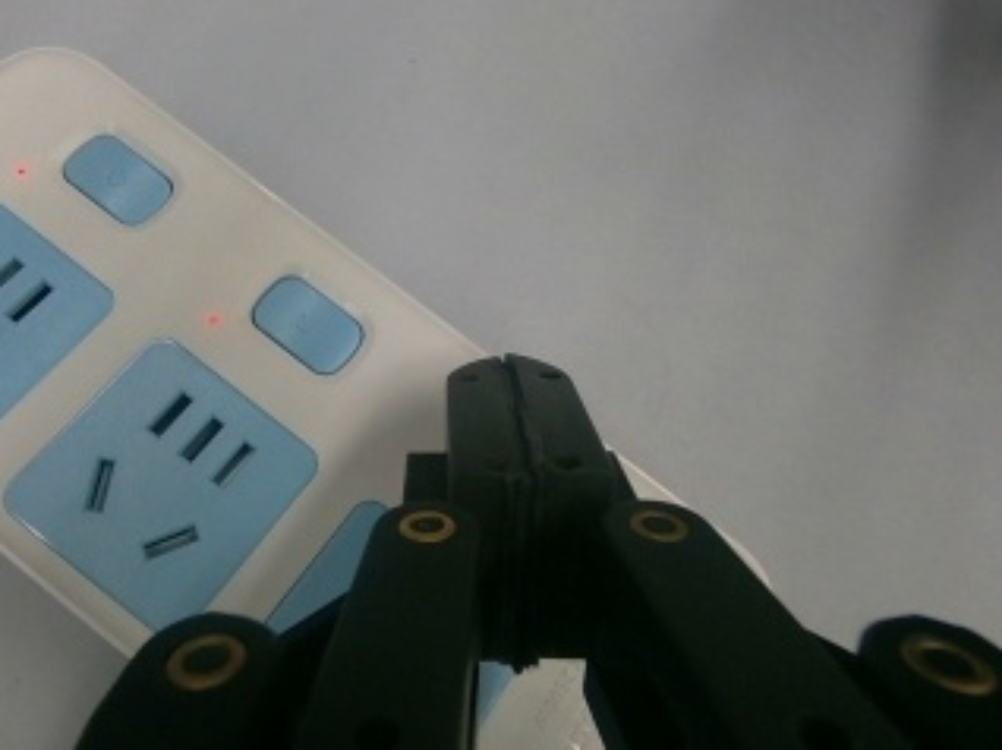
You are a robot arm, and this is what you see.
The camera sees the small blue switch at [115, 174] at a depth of 119 mm.
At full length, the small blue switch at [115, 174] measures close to 18 mm.
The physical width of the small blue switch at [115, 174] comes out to 11 mm.
